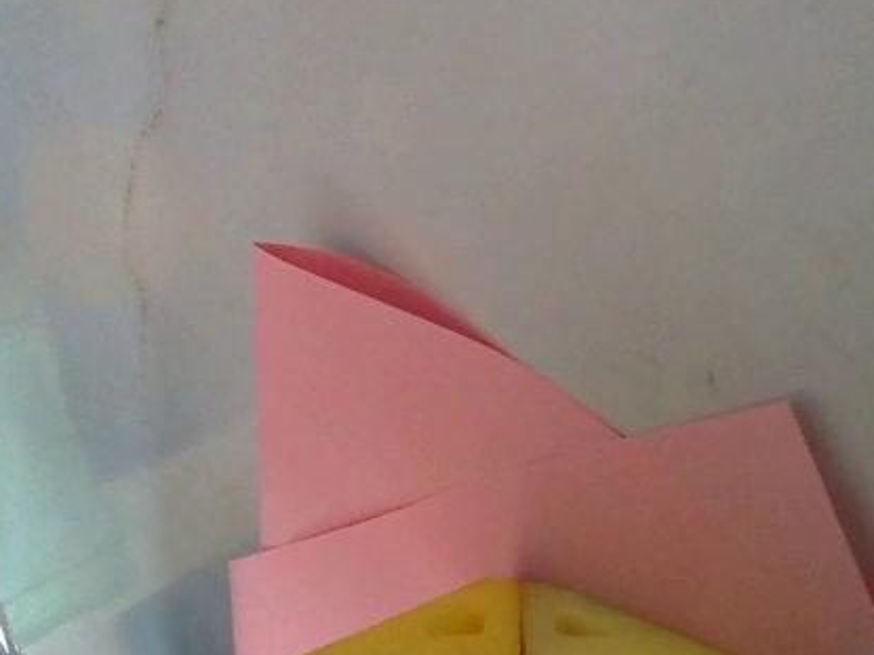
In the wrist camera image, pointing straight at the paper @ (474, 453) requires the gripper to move up.
